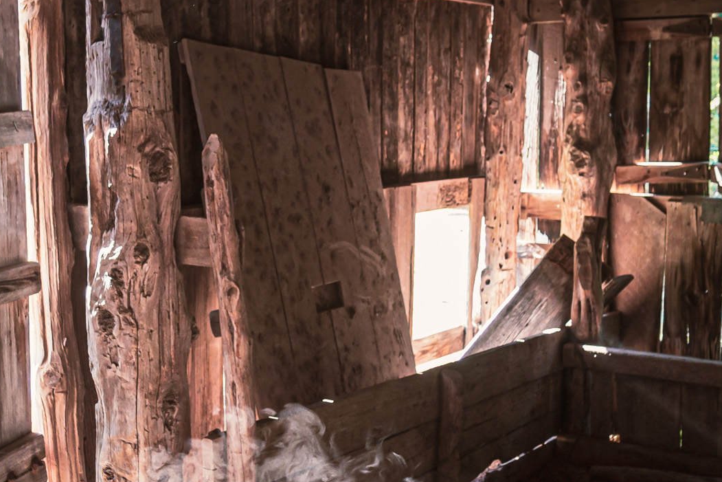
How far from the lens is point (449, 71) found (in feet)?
25.9

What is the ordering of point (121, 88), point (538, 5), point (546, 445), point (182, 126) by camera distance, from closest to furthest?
point (121, 88)
point (182, 126)
point (546, 445)
point (538, 5)

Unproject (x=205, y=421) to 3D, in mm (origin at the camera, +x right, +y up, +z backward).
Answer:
(-948, -1097, -5688)

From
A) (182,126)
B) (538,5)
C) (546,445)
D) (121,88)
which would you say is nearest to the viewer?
(121,88)

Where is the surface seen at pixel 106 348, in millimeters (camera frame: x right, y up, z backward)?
(-1245, -524, -4575)

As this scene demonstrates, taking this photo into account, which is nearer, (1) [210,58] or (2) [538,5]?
(1) [210,58]

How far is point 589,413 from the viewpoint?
664 cm

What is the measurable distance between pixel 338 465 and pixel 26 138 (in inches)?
90.8

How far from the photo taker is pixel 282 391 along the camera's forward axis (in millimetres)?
5399

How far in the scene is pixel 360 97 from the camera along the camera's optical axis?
6673 millimetres

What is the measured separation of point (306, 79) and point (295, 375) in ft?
6.33

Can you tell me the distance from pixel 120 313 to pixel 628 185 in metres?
4.48

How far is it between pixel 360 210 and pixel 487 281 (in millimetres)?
1949

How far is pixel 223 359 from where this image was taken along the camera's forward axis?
409 centimetres

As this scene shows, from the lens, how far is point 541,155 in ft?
26.2

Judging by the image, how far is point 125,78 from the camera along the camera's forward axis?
4527mm

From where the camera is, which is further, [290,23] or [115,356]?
[290,23]

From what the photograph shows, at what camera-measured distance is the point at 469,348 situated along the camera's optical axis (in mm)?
6377

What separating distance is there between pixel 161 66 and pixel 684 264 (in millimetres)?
4454

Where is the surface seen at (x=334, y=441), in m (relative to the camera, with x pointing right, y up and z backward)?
(-0.13, -0.95, -4.46)

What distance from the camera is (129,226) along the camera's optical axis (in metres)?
4.54

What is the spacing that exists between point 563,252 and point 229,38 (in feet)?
9.40

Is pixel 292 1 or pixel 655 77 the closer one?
pixel 292 1
